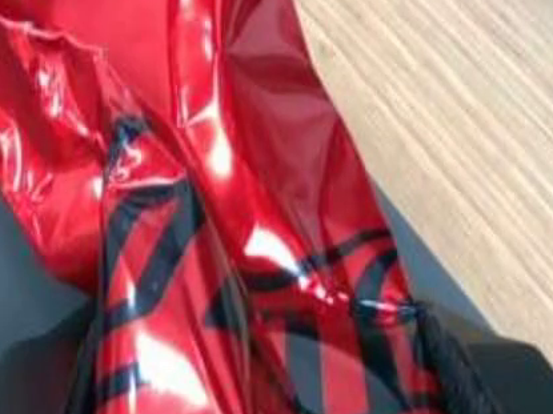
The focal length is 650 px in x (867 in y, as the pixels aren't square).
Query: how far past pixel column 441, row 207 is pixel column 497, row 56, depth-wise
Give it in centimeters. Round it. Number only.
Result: 5
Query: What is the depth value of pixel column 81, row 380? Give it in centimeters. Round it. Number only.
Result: 10
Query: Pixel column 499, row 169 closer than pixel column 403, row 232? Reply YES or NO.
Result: NO
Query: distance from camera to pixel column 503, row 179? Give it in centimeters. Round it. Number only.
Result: 20
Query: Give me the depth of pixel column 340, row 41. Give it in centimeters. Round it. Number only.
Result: 20
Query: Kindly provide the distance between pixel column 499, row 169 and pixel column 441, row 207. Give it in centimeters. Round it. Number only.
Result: 3
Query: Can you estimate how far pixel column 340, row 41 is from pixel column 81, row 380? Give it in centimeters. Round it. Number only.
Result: 13
